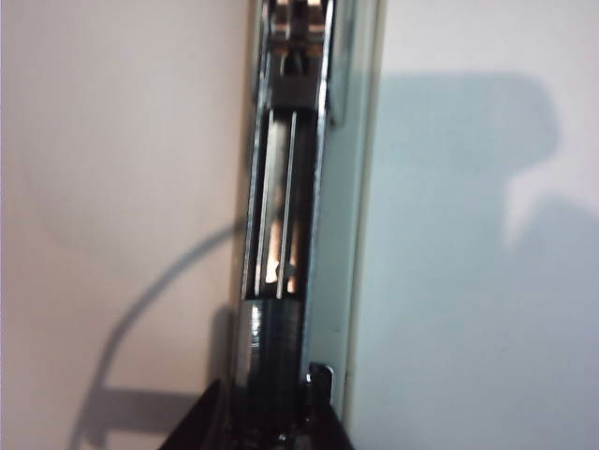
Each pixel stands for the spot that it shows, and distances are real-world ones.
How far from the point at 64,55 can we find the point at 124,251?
2.53 inches

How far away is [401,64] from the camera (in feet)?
0.391

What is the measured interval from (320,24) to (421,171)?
0.047 meters

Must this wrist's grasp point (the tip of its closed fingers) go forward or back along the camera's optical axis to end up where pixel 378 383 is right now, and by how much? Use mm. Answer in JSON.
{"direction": "forward", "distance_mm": 31}

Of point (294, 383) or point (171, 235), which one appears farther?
point (171, 235)

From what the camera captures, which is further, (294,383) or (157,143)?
(157,143)

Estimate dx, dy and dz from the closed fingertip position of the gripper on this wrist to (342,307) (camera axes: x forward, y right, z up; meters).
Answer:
(0.030, 0.020, 0.012)

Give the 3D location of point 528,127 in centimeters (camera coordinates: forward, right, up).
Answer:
(11.6, 6.0, 2.6)

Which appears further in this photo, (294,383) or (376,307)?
(376,307)

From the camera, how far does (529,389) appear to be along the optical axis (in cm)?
12.0

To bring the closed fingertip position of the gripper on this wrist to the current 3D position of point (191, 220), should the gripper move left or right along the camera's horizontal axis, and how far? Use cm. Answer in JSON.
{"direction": "left", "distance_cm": 2.6}

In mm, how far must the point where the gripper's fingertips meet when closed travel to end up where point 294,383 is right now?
11

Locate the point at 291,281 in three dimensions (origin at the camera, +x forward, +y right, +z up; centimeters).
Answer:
(11.0, -0.3, -1.5)

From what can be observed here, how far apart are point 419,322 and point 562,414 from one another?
0.152 ft

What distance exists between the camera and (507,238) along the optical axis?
11.8 cm

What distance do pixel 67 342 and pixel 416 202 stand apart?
120 mm

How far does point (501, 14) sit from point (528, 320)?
0.084 metres

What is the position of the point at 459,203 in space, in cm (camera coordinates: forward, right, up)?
(12.0, 4.3, 0.6)

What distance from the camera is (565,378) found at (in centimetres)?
11.9

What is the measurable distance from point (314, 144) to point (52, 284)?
0.098 m

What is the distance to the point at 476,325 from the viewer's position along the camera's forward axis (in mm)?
121

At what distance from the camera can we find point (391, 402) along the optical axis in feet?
0.414

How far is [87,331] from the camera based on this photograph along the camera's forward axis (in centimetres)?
13.8

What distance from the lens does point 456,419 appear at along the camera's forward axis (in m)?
0.124

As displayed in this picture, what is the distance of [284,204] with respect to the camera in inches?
4.35
